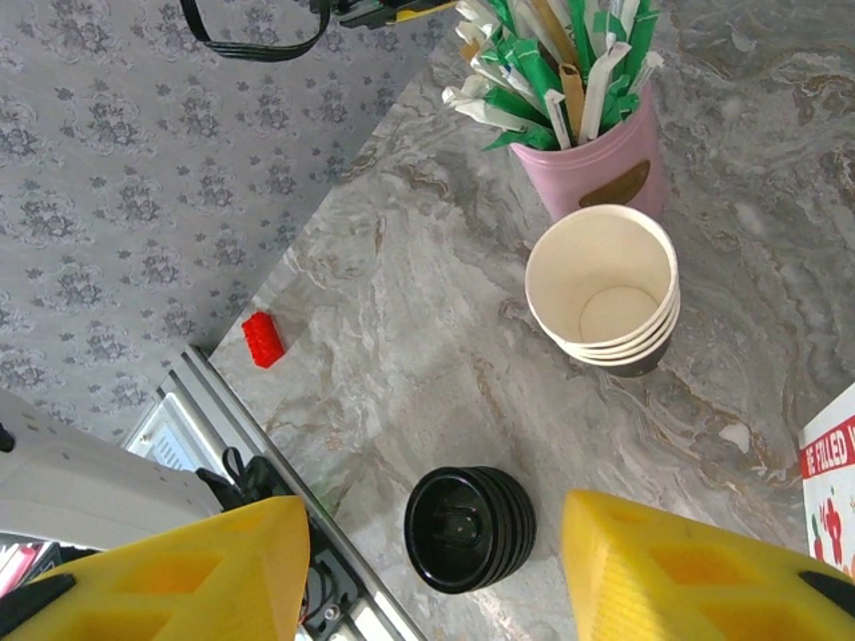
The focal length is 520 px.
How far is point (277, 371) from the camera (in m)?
0.619
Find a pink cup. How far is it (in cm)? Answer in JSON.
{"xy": [616, 170], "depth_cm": 37.1}
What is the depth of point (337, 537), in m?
0.514
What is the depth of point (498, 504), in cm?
38.1
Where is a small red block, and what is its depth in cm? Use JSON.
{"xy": [265, 346], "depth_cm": 61.3}
